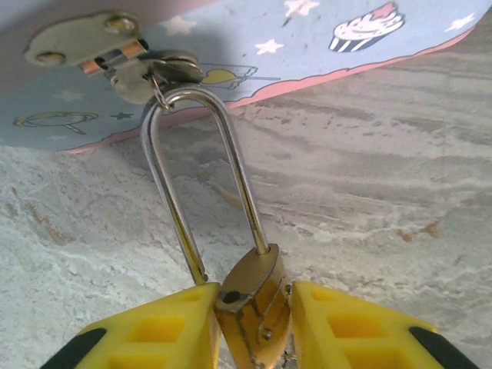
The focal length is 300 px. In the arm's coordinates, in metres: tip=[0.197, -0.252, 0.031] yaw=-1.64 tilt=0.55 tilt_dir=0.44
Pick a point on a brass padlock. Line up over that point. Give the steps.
Brass padlock: at (250, 296)
Going straight down, the gripper lands at: (254, 298)
Offset right in the image ~ 0.004 m
Offset up in the image ~ 0.006 m
Image right, in the arm's axes = (cos(yaw), sin(yaw)) = (cos(-1.64), sin(-1.64)) = (-0.069, -0.998)
Image up, in the arm's axes = (-sin(yaw), cos(yaw)) = (0.998, -0.069)
Move = offset right * image right + offset up * image up = 0.004 * (-0.069, -0.998) + 0.006 * (0.998, -0.069) = (0.006, -0.004) m
Goal = tip + move = (0.197, -0.252) + (0.006, -0.004) = (0.203, -0.256) m
Length of the move = sqrt(0.006**2 + (-0.004)**2) = 0.007 m
Already lined up (within 0.02 m)? 0.007 < 0.02, so yes
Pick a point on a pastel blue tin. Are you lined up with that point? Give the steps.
Pastel blue tin: at (307, 46)
Going straight down, the gripper lands at: (254, 298)
Offset right in the image ~ 0.019 m
Offset up in the image ~ 0.068 m
Image right, in the arm's axes = (cos(yaw), sin(yaw)) = (cos(-1.64), sin(-1.64)) = (-0.069, -0.998)
Image up, in the arm's axes = (-sin(yaw), cos(yaw)) = (0.998, -0.069)
Move = offset right * image right + offset up * image up = 0.019 * (-0.069, -0.998) + 0.068 * (0.998, -0.069) = (0.067, -0.024) m
Goal = tip + move = (0.197, -0.252) + (0.067, -0.024) = (0.264, -0.276) m
Length of the move = sqrt(0.067**2 + (-0.024)**2) = 0.071 m
Lined up (within 0.02 m)? 0.071 >= 0.02, so no
